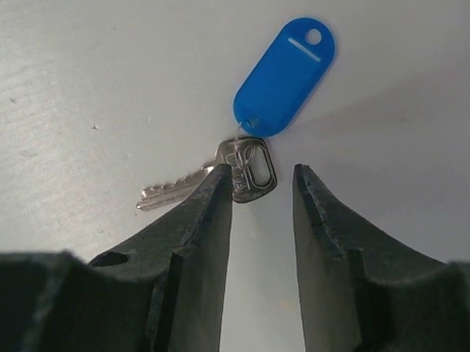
Query: Do you know how far the fingertips are from the blue tag? [metres]
Result: ~0.038m
